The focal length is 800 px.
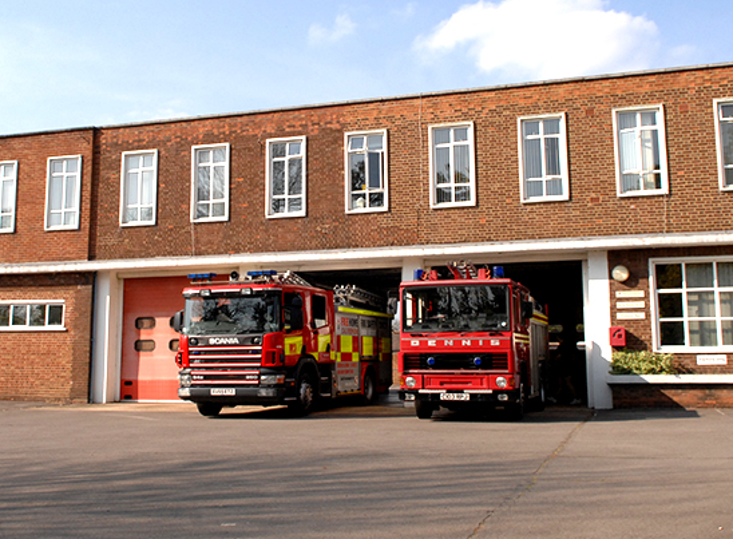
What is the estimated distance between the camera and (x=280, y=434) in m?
12.9

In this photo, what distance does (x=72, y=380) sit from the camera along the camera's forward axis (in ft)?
70.4

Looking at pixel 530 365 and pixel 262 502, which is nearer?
pixel 262 502

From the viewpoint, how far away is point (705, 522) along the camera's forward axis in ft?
19.9

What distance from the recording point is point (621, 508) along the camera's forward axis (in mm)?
6616

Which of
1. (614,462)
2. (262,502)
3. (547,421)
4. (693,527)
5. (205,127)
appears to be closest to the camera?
(693,527)

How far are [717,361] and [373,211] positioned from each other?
8.55 m

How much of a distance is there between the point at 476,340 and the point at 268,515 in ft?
27.1

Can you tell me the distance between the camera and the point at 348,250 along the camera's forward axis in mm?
19446

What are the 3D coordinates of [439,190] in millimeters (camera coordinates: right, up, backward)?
(1771, 1915, -19394)

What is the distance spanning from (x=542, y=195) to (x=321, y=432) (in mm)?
8534

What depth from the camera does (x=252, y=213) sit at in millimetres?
20764

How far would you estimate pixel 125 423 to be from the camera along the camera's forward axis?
1550 centimetres

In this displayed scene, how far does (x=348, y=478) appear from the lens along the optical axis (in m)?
8.39

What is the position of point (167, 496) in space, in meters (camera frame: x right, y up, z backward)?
(-1.85, -2.12, -7.56)

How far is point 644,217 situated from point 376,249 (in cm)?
620

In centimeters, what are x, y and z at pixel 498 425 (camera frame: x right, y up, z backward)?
(231, -274, -1393)

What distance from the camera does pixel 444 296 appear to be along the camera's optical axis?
1484 centimetres

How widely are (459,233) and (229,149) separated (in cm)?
659

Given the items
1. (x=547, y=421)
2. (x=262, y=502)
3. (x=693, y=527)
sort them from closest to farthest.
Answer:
(x=693, y=527)
(x=262, y=502)
(x=547, y=421)

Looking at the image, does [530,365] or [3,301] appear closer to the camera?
[530,365]

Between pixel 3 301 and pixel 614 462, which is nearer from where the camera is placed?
pixel 614 462

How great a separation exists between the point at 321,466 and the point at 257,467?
73 cm
